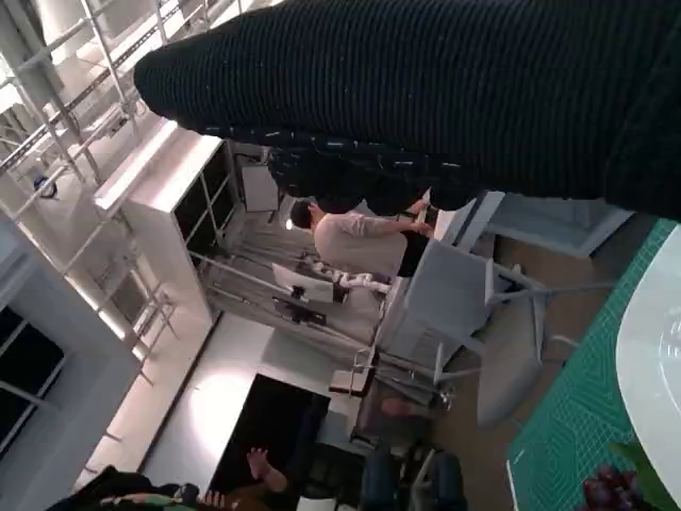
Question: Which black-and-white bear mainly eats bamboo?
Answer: The giant panda.

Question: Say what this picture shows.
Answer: It is a tilted view of an indoor workspace with a person by a desk, a chair, and part of a patterned table surface in the foreground.

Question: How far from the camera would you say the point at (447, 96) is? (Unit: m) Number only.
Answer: 0.069

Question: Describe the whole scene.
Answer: The tilted view shows an indoor workspace with a person in a light top and dark bottoms near a cluttered desk, with a grey chair nearby. A black ribbed object stretches across the top, and a patterned green surface with a white round item and dark red grapes is at the lower right. Metal railings or framework run along the left side.

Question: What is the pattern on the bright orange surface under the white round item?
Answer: The surface is green, not orange; it has a pattern of fine lines.

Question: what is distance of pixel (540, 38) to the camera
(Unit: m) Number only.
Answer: 0.061

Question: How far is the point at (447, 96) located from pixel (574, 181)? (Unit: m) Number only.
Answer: 0.024

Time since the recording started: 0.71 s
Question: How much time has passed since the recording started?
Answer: 0.71 seconds have passed since the recording started.

